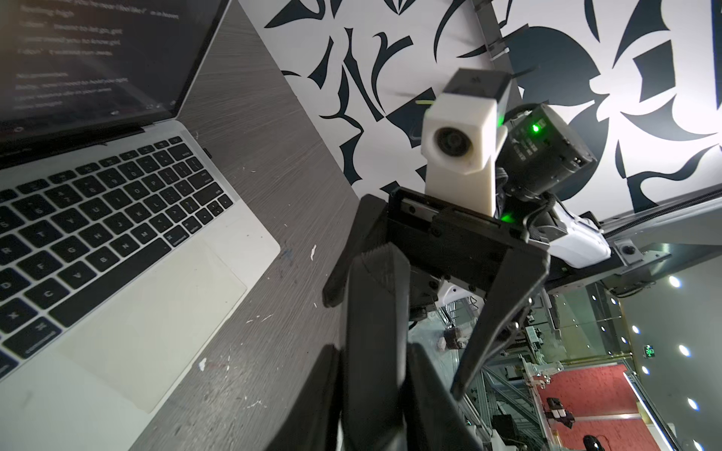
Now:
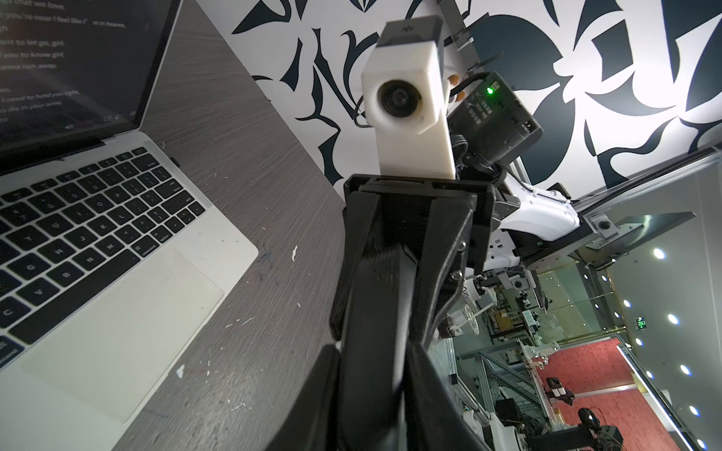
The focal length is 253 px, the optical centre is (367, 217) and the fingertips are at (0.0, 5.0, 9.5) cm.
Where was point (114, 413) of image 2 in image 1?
[140, 402]
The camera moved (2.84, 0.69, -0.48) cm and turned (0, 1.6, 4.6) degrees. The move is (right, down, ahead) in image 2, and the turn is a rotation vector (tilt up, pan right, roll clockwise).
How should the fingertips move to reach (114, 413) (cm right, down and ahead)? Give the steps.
Same point in image 1: (140, 402)
Lens distortion: small
Without the rotation = (140, 402) rotated by (0, -1.6, -4.6) degrees = (143, 425)
Disparity in x = 143 - 114 = 29 px
Pixels from centre = 143 - 367 = -224 px
Depth = (focal length * move right - pixels from centre * move ahead) / disparity = (253 * 2.84 - (-224) * (-0.48)) / 29 = (718.52 - 107.52) / 29 = 611 / 29 = 21.1 cm
Right of the camera ≈ -21.2 cm
Down from the camera ≈ 15.4 cm
Offset = (right, down, depth) - fingertips = (-21.2, 15.4, 21.1) - (0.0, 5.0, 9.5) = (-21.2, 10.4, 11.6) cm
Is that point where the fingertips would close? no
